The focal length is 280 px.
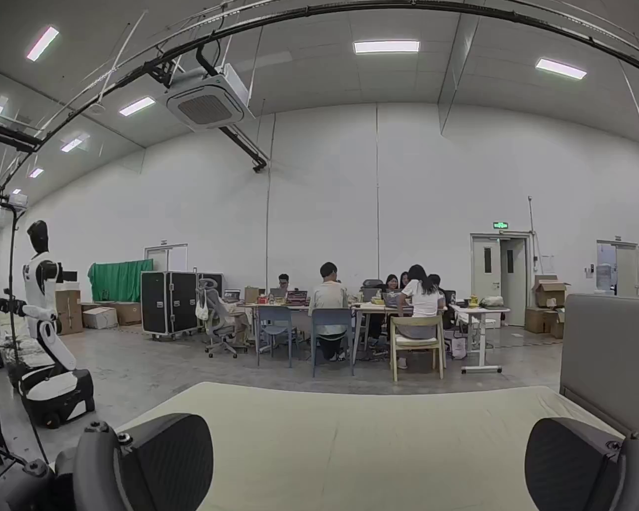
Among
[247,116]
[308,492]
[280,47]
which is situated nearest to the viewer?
[308,492]

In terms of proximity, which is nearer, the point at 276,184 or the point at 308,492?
the point at 308,492

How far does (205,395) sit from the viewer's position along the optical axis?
1293 millimetres

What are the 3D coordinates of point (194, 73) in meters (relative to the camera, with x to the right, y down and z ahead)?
(-1.639, -2.249, 2.882)

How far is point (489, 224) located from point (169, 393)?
6486 mm

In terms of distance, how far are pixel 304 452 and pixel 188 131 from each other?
881.0 cm

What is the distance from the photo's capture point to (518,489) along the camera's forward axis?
0.43m

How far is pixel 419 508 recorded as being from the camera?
18.57 inches

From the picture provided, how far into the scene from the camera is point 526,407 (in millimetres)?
867

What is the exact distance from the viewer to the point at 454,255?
560.3 centimetres

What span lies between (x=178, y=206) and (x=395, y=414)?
25.509 feet

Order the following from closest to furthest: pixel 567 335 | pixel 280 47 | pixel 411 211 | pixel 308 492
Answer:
pixel 308 492 < pixel 567 335 < pixel 280 47 < pixel 411 211

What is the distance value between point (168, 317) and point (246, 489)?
485.6 centimetres

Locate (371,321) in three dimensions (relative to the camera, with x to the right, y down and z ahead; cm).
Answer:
(81.0, 103.3, 428.4)

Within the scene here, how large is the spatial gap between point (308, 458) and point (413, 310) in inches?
98.35

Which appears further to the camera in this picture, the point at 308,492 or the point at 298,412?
the point at 298,412

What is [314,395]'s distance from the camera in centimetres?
131.0

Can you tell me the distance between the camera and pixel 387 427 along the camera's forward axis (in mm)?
931

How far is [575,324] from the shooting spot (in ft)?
2.94

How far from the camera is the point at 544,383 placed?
1989mm

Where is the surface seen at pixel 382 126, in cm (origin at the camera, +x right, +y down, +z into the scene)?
(140.7, -313.4, 626.3)

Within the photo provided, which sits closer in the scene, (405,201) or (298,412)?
(298,412)

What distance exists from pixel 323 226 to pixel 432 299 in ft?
12.44
